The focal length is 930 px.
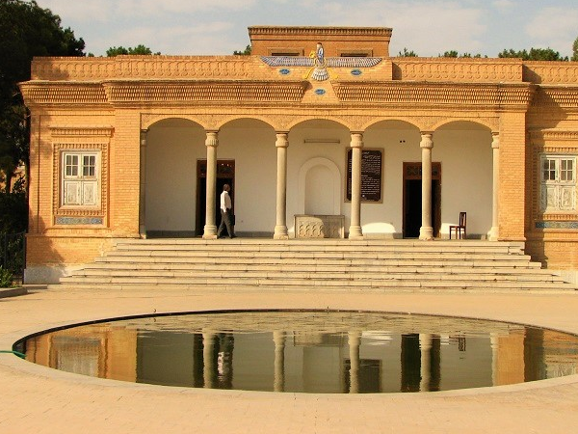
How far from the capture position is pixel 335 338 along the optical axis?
1270 centimetres

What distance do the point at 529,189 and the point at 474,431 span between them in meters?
19.4

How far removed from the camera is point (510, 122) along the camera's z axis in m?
25.1

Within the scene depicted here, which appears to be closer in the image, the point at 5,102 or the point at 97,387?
the point at 97,387

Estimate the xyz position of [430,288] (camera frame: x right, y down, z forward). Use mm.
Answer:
(3372, 1715, 22150)

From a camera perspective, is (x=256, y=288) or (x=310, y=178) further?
(x=310, y=178)

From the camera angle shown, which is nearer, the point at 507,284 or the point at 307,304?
the point at 307,304

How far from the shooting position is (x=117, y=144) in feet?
83.7

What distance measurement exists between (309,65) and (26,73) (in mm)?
9846

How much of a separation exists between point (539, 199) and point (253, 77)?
8.52m

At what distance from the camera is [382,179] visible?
2793cm

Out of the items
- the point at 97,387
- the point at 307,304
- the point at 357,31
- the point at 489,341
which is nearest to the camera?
the point at 97,387

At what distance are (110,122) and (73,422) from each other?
19691 millimetres

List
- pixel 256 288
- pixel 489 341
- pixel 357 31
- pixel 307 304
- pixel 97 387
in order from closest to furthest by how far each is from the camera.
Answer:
pixel 97 387
pixel 489 341
pixel 307 304
pixel 256 288
pixel 357 31

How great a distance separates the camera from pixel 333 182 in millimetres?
27935

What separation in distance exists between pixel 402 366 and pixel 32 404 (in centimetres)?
420

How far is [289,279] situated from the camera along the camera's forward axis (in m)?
22.6

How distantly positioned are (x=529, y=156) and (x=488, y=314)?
34.6 ft

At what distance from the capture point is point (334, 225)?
27.3 meters

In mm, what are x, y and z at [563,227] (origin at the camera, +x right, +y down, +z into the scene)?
(7460, 275, 25176)

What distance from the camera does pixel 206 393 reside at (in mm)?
8138

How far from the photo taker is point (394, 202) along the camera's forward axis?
91.4ft

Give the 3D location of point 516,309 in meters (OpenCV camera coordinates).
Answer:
(4.27, 1.72, 17.34)
